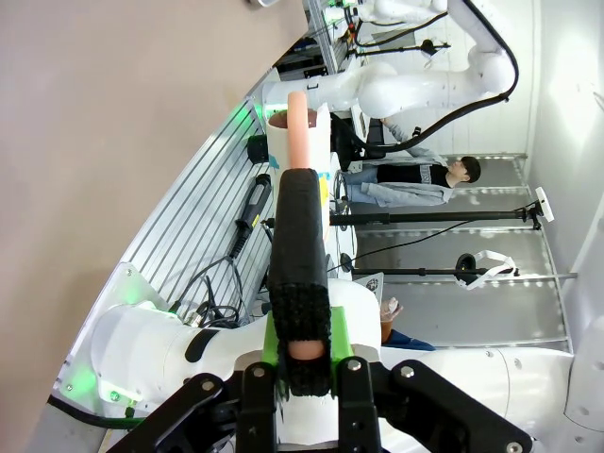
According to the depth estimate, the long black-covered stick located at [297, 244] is 0.12 m from the camera.
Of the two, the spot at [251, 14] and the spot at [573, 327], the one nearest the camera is the spot at [251, 14].
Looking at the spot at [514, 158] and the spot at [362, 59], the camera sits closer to the spot at [362, 59].
